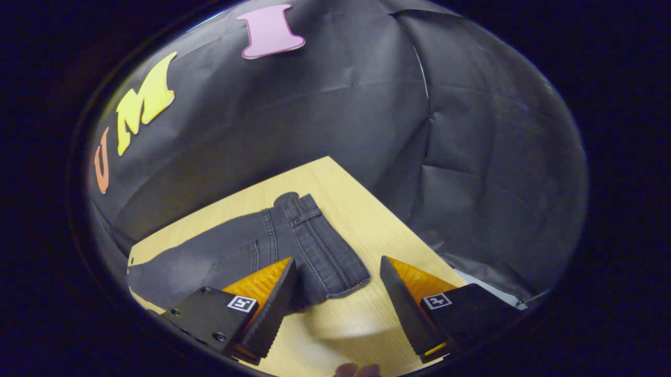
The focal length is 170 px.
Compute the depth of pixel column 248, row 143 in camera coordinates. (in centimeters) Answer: approximately 39.0 cm
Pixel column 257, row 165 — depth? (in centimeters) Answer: approximately 43.8 cm
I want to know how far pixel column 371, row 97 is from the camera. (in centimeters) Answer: approximately 41.5 cm
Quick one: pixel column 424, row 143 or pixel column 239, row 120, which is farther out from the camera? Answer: pixel column 424, row 143
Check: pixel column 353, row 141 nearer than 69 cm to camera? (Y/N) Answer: Y
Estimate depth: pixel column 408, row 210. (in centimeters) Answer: approximately 79.8 cm
